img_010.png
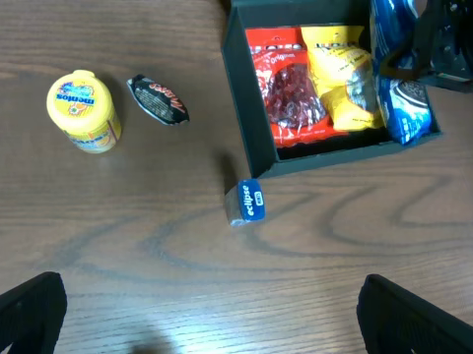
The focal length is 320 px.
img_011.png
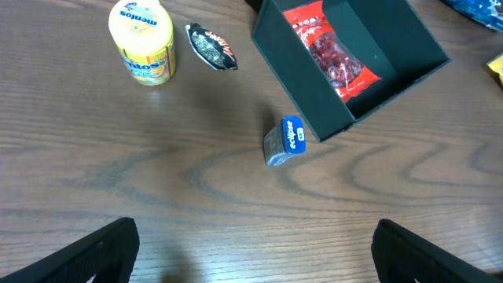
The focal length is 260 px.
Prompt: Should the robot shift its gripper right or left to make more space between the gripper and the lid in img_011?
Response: Right.

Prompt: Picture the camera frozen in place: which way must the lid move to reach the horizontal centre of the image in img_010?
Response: Right.

